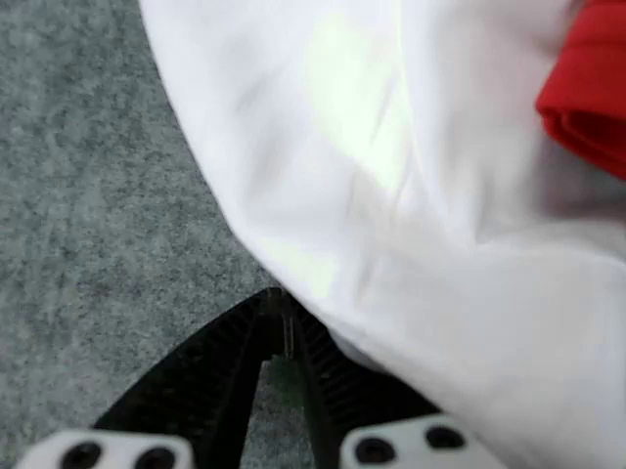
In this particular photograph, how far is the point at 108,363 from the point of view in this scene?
0.13 metres

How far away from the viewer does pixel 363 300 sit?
10.0cm

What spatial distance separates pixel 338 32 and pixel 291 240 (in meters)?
0.06

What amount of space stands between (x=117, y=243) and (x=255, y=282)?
0.04m

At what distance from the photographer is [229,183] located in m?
0.12

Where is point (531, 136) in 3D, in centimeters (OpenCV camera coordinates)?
(5.6, -2.3, 10.9)

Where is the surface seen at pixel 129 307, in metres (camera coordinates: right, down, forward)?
(-0.052, 0.024, 0.134)

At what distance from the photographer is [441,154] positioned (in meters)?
0.11

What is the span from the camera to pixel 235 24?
126 millimetres

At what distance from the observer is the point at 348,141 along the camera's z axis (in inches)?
4.66

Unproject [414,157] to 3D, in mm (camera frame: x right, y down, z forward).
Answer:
(28, -18, 112)

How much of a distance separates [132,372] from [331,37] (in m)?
0.11

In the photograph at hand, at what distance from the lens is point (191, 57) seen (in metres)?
0.13

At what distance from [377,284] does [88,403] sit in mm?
95

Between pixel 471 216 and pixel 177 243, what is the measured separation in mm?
84

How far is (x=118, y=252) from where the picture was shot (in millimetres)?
136

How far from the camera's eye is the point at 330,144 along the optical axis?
4.70 inches

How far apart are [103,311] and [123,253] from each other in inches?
0.72
